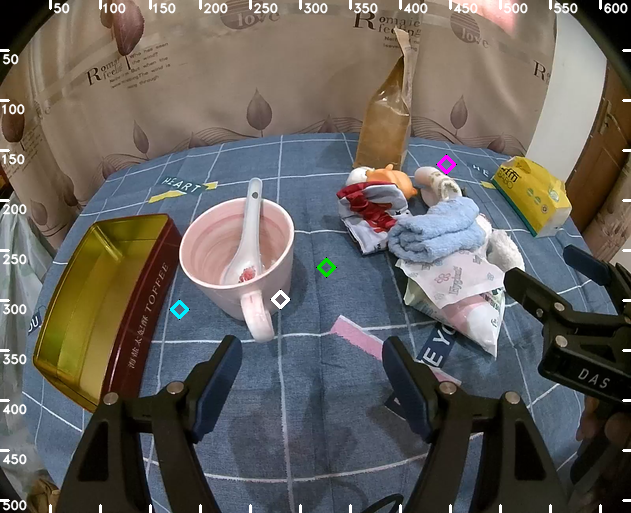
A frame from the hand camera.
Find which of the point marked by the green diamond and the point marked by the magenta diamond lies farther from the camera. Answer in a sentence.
The point marked by the magenta diamond is deeper.
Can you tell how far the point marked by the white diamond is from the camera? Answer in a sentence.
Its depth is about 8.4 in.
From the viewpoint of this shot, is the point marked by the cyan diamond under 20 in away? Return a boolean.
True
